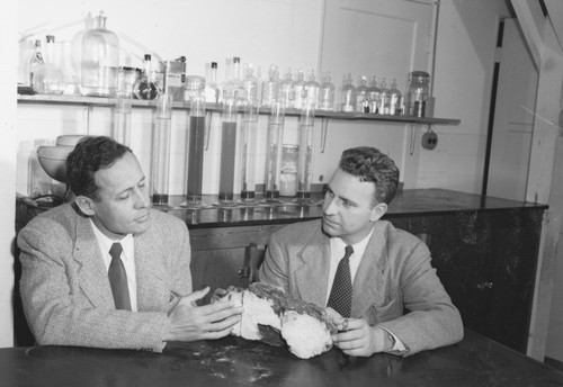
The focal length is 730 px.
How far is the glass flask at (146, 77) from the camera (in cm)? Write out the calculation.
Edge pixels: (145, 53), (145, 100)
Actual span ≈ 21.4 cm
Span in the image = 100 − 53 = 47 px
Depth = focal length × actual span / span in the image = 730 × 21.4 / 47 = 332.4 cm
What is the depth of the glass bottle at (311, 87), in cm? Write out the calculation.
Edge pixels: (312, 70), (312, 109)
Actual span ≈ 20.5 cm
Span in the image = 109 − 70 = 39 px
Depth = focal length × actual span / span in the image = 730 × 20.5 / 39 = 383.7 cm
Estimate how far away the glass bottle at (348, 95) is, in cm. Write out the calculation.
Edge pixels: (349, 73), (348, 112)
Actual span ≈ 22.3 cm
Span in the image = √((349 − 348)² + (112 − 73)²) = 39 px
Depth = focal length × actual span / span in the image = 730 × 22.3 / 39 = 417.4 cm
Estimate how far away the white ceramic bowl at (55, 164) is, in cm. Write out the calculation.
Edge pixels: (60, 145), (60, 182)
Actual span ≈ 14.4 cm
Span in the image = 182 − 145 = 37 px
Depth = focal length × actual span / span in the image = 730 × 14.4 / 37 = 284.1 cm
